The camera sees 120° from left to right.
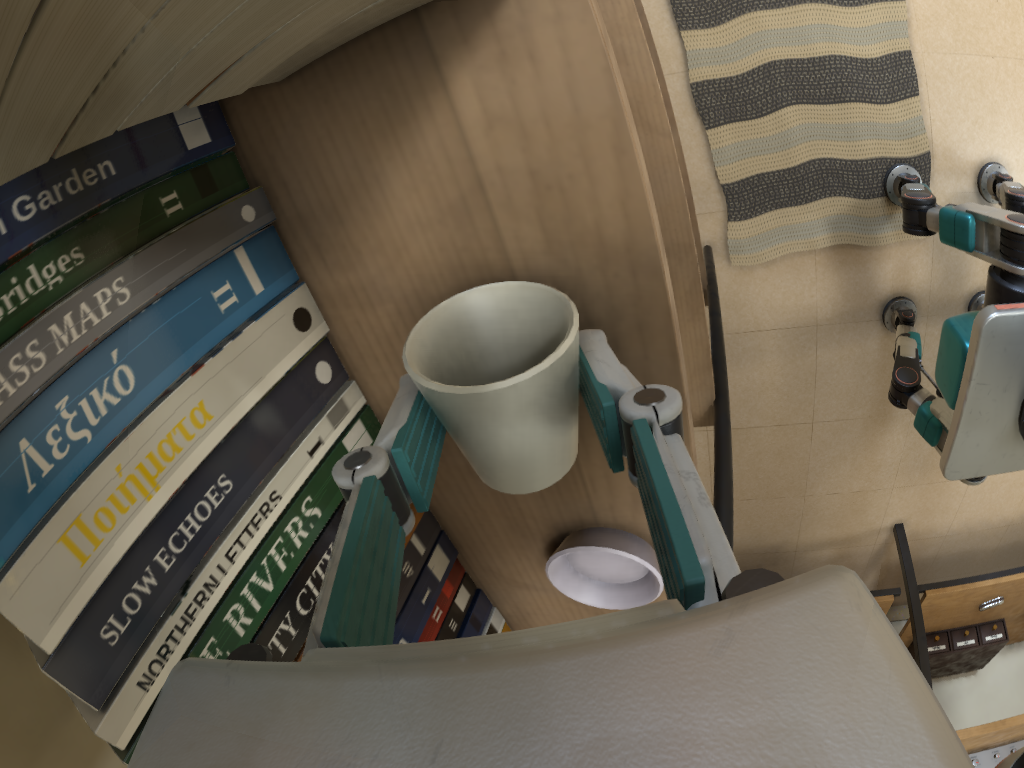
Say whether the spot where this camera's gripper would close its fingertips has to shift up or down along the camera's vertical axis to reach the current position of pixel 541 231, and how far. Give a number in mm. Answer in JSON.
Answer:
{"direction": "up", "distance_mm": 62}

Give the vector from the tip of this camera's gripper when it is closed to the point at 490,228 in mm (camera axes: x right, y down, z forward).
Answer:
(-7, -65, 8)

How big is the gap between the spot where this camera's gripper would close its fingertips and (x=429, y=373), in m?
0.029

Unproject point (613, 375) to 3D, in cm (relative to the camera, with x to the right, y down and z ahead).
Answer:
(3.0, -0.2, 14.2)

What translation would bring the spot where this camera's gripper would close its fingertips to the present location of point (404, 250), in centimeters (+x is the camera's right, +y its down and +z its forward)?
(-4.4, -6.2, 2.5)

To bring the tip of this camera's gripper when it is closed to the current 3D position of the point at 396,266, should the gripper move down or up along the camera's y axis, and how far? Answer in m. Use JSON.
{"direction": "up", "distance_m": 0.056}

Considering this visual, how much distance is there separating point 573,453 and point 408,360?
0.239ft

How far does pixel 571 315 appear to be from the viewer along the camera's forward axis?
0.510 ft

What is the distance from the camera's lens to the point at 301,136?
6.95 inches

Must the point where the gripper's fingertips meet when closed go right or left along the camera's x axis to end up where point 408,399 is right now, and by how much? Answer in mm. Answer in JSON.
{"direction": "left", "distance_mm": 33}

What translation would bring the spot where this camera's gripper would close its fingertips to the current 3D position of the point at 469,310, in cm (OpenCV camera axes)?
(-1.5, -3.3, 1.1)

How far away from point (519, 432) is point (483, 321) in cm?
5.3

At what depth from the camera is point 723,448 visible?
0.528 metres

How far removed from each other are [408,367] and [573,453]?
0.237 ft

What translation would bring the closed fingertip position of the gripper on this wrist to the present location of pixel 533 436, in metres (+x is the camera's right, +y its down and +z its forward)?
(0.008, 0.011, -0.014)

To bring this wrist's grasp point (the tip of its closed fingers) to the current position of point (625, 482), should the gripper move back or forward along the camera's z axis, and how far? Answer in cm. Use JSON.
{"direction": "forward", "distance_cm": 6.9}

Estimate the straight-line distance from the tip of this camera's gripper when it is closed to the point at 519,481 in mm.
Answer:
31

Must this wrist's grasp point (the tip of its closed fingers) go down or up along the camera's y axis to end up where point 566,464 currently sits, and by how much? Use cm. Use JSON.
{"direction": "down", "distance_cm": 2.5}

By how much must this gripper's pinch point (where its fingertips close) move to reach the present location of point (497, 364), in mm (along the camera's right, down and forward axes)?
(-4, -13, 26)

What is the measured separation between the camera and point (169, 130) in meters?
0.152
